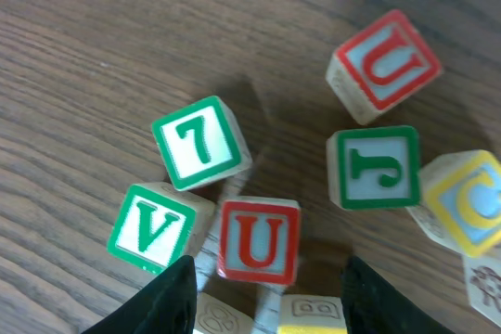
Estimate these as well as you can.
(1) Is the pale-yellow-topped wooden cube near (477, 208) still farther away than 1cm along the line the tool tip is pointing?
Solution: yep
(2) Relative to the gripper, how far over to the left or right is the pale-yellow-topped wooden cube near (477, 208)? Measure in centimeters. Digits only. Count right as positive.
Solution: 7.8
